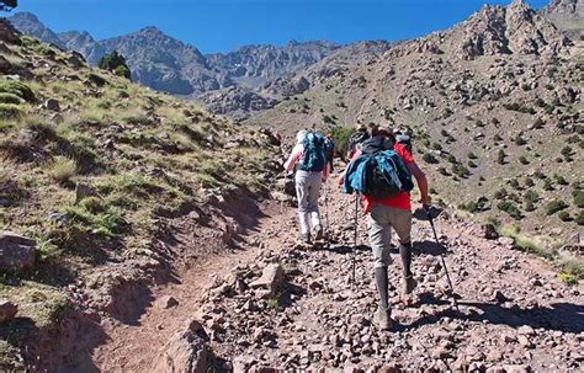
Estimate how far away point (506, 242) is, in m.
11.406
